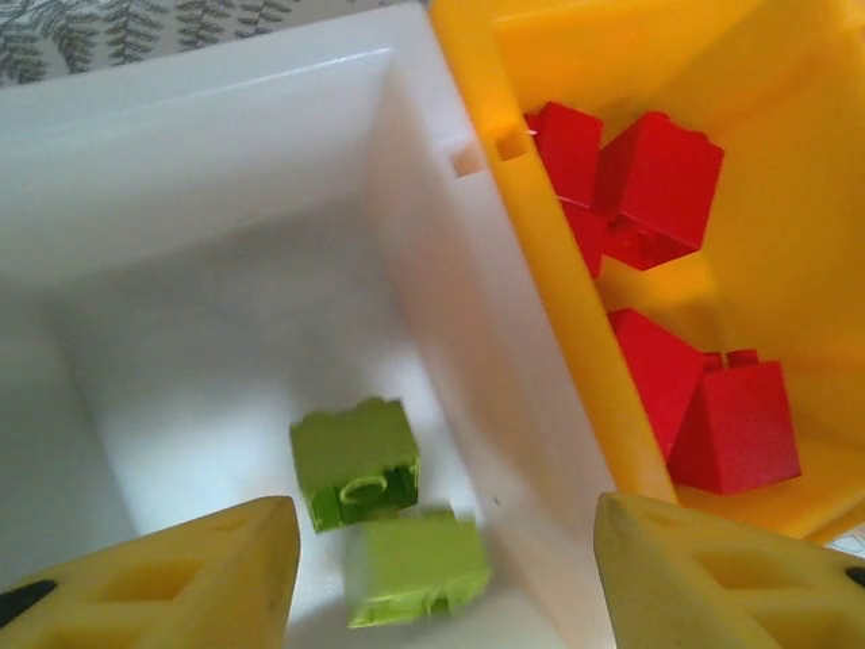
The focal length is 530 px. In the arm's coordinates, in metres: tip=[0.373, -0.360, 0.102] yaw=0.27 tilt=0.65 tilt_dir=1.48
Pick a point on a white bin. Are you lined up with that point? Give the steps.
White bin: at (203, 149)
Where the gripper would land, going straight down: (398, 480)
Offset right in the picture ~ -0.049 m
Offset up in the picture ~ 0.079 m
Picture right, in the arm's axes = (cos(yaw), sin(yaw)) = (cos(0.27), sin(0.27)) = (0.964, 0.267)
Picture up, in the arm's axes = (-sin(yaw), cos(yaw)) = (-0.267, 0.964)
Move = offset right * picture right + offset up * picture up = -0.049 * (0.964, 0.267) + 0.079 * (-0.267, 0.964) = (-0.068, 0.063) m
Goal = tip + move = (0.373, -0.360) + (-0.068, 0.063) = (0.305, -0.297) m
Distance to move = sqrt((-0.068)**2 + 0.063**2) = 0.093 m
Lined up (within 0.02 m)? 0.093 >= 0.02, so no
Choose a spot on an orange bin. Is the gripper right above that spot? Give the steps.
Orange bin: at (757, 53)
Where the gripper would land, going straight down: (398, 480)
Offset right in the picture ~ 0.103 m
Offset up in the picture ~ 0.122 m
Picture right, in the arm's axes = (cos(yaw), sin(yaw)) = (cos(0.27), sin(0.27)) = (0.964, 0.267)
Picture up, in the arm's axes = (-sin(yaw), cos(yaw)) = (-0.267, 0.964)
Move = offset right * picture right + offset up * picture up = 0.103 * (0.964, 0.267) + 0.122 * (-0.267, 0.964) = (0.067, 0.145) m
Goal = tip + move = (0.373, -0.360) + (0.067, 0.145) = (0.440, -0.215) m
Distance to move = sqrt(0.067**2 + 0.145**2) = 0.160 m
Lined up (within 0.02 m)? 0.160 >= 0.02, so no
